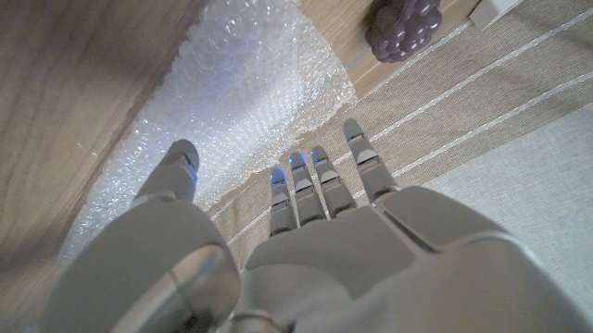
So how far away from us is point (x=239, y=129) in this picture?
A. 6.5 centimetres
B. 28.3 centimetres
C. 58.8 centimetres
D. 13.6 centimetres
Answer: B.
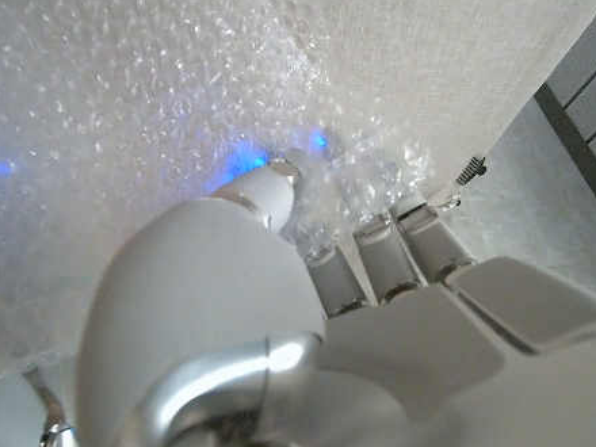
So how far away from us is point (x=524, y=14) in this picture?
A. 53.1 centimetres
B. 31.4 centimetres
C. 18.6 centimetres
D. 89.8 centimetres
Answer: A.
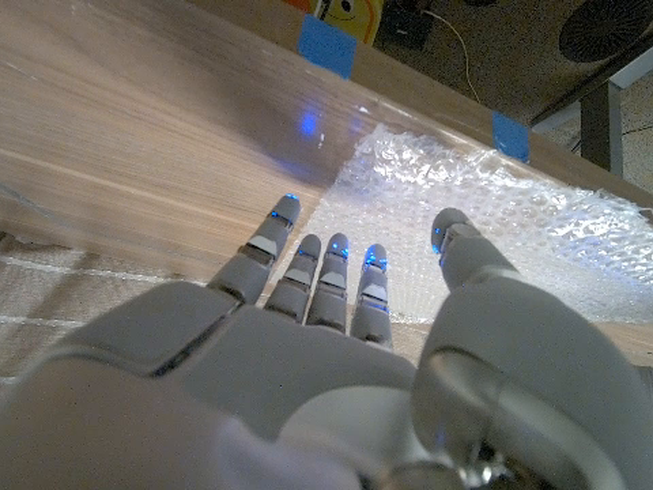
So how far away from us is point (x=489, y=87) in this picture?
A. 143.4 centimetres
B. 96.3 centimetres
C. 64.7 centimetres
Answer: B.
